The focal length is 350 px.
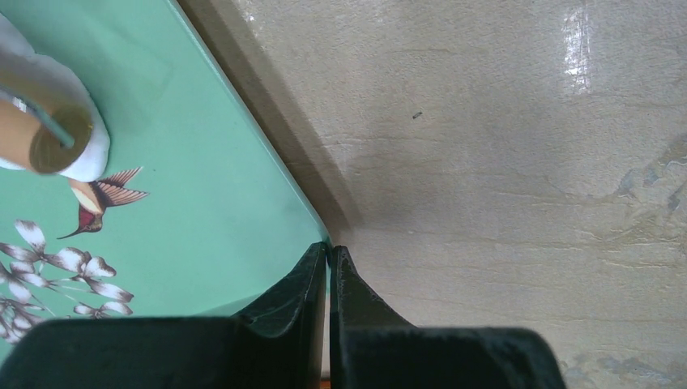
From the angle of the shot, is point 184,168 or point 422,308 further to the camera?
point 422,308

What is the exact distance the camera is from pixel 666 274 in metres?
0.145

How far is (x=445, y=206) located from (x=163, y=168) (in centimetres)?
12.8

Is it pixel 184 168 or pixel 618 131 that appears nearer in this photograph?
pixel 618 131

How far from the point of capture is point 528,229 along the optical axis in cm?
14.6

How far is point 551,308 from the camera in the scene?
164 mm

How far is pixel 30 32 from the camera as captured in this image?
0.448 ft

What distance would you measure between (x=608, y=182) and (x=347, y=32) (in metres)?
0.112

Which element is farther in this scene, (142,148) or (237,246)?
(237,246)

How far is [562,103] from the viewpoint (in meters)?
0.120

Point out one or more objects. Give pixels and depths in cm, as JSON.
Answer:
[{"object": "dough", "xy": [91, 149], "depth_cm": 15.0}]

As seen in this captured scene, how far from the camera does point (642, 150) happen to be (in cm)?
12.3

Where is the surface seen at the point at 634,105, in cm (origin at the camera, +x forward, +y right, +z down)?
(11.7, 9.7, -3.1)

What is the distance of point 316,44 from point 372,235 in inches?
3.32

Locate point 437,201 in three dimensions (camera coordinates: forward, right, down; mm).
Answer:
(147, 37, 2)

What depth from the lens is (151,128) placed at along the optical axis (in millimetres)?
149

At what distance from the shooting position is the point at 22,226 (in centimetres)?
19.4

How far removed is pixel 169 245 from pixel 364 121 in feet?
0.406
